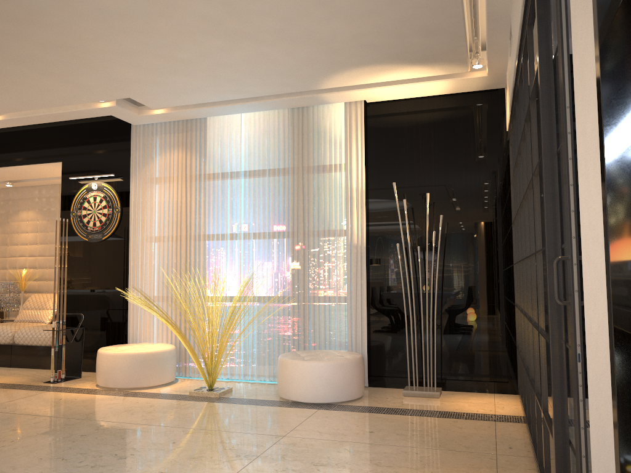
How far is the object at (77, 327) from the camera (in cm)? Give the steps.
Edges: (71, 313), (72, 342)
Real size: about 29.5 cm
Apparent size = sqrt((72 - 71)^2 + (342 - 313)^2) = 29 px
Focal length: about 550 px
Depth = focal length * real size / apparent size = 550 * 29.5 / 29 = 559.5 cm
